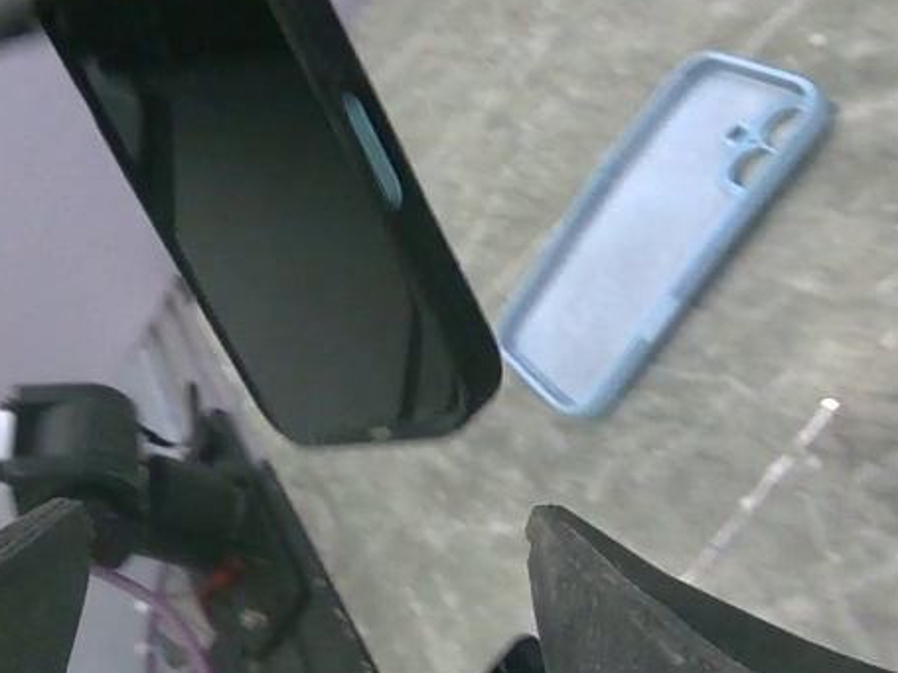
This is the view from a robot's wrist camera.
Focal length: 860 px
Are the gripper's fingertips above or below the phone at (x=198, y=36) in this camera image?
below
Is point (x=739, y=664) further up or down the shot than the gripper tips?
down
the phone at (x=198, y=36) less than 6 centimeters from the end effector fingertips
no
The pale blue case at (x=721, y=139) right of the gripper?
yes
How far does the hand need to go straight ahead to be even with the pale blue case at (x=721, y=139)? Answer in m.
0.221 meters
